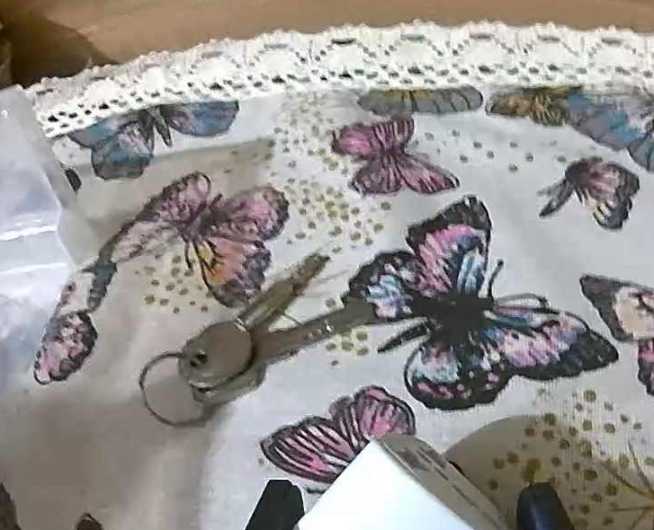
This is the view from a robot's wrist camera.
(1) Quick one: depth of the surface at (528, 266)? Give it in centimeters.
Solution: 17.1 cm
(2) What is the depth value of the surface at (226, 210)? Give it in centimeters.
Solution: 21.4 cm
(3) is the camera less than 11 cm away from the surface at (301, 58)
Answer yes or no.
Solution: no
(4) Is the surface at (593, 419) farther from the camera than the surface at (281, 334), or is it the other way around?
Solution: the surface at (281, 334)
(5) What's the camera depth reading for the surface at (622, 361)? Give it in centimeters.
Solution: 14.2 cm
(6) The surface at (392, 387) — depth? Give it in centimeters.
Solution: 15.1 cm
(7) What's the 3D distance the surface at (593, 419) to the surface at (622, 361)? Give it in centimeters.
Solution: 2.2 cm
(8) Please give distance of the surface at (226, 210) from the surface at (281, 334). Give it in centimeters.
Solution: 6.5 cm
